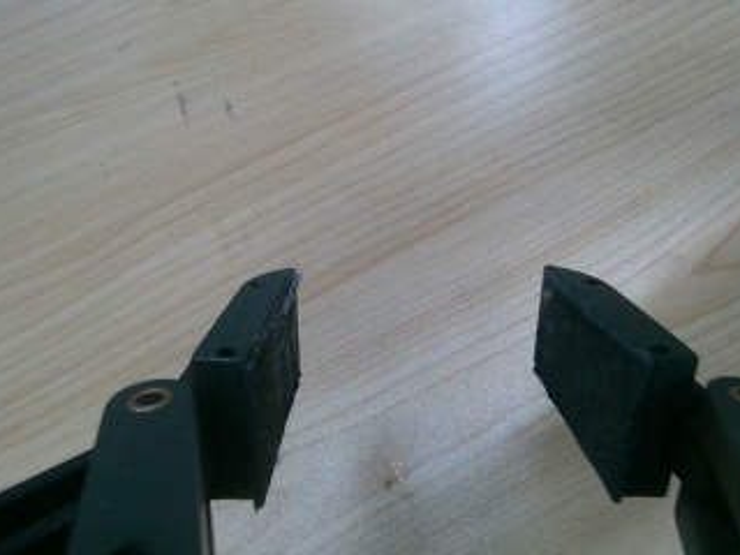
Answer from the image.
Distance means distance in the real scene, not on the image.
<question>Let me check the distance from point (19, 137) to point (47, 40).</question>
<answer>About 8.7 cm apart.</answer>
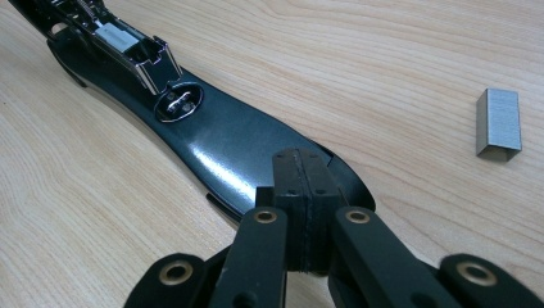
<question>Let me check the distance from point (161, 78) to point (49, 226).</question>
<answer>About 9.2 cm apart.</answer>
